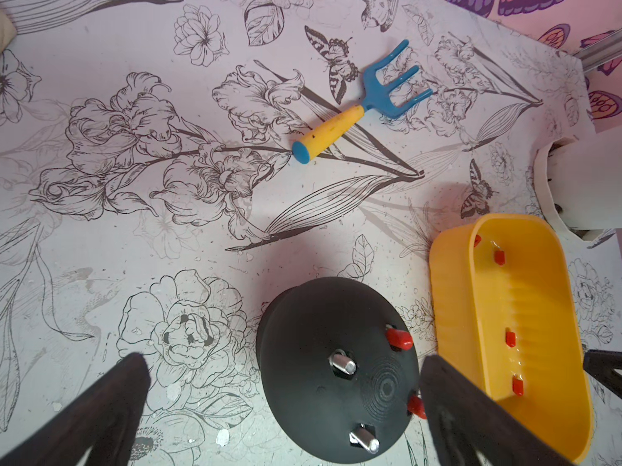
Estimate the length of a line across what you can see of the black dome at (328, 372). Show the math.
Actual size ~ 10.4 cm
Endpoints: (263, 389), (415, 351)
Size in pixels = sqrt((415 - 263)**2 + (389 - 351)**2) = 157 px
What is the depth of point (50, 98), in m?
0.233
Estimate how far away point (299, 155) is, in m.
0.296
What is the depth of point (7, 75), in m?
0.225
